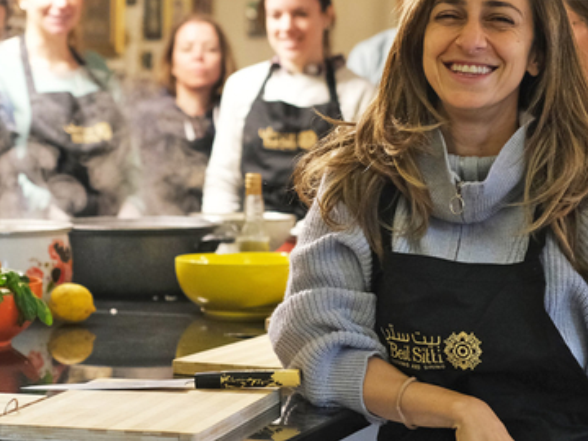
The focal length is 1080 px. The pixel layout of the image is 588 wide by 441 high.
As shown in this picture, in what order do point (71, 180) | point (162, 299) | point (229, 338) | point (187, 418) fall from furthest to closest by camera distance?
1. point (71, 180)
2. point (162, 299)
3. point (229, 338)
4. point (187, 418)

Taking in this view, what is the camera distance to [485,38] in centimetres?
123

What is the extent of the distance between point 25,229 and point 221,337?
1.31 feet

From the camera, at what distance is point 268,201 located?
123 inches

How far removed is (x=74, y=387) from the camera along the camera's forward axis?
1.27 m

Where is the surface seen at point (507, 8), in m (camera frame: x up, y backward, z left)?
(0.24, -1.24, -0.24)

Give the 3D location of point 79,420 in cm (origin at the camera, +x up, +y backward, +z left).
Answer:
(-20, -108, 22)

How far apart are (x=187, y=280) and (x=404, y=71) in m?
0.73

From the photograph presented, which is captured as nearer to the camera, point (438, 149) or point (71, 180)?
point (438, 149)

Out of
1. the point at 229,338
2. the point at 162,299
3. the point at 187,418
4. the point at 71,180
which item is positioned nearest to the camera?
the point at 187,418

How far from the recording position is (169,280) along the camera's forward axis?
2.15 metres

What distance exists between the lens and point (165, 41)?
3.19 meters

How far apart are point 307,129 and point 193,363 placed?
6.12 feet

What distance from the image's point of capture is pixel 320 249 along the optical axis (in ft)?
4.07

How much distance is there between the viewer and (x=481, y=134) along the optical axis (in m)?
1.29

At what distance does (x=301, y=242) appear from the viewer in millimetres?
1277

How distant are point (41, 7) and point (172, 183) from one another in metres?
0.65

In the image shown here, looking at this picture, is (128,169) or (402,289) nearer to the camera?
(402,289)

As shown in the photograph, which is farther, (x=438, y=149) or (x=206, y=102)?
(x=206, y=102)

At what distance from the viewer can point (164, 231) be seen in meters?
2.09

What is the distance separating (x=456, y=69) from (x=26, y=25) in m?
1.75

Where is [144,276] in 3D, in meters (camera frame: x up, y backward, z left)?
(-0.11, -2.12, 0.30)

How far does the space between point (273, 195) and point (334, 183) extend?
186 cm
